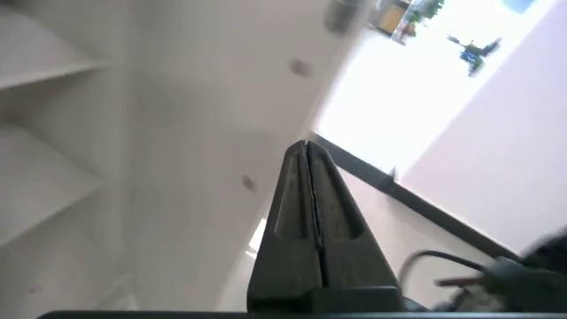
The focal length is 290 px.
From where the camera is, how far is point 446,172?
129.7 centimetres
